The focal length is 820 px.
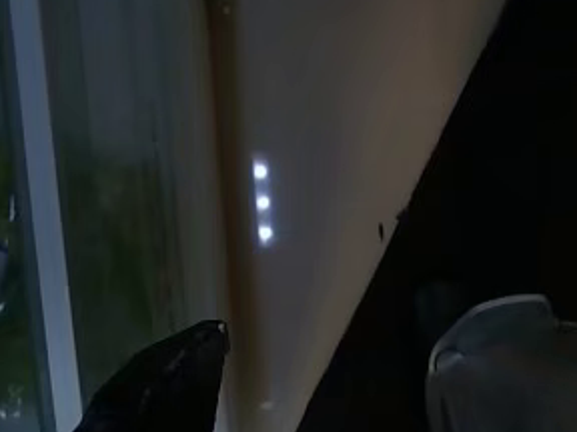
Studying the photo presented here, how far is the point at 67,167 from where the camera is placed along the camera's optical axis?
0.361m

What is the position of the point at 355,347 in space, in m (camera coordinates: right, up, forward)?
(0.057, -0.108, 0.672)

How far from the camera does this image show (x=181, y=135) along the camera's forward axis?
58.9 centimetres

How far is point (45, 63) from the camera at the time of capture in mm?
342

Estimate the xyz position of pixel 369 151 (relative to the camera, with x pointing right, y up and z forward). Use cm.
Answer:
(6.8, 5.4, 67.2)

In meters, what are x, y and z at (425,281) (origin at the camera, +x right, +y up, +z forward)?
(0.114, -0.053, 0.665)

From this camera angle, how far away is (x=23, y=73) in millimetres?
337

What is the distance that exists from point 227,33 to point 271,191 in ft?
0.431

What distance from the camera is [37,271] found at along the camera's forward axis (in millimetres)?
348

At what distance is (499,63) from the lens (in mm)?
650

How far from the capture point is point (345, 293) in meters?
0.678

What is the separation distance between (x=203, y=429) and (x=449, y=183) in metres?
0.574

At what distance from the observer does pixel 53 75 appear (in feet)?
1.157

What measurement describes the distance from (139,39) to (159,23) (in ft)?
0.161

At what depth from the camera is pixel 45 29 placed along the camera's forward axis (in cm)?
34.6

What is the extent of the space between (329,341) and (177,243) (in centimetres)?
18.7

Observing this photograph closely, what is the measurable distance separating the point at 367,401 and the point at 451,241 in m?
0.149
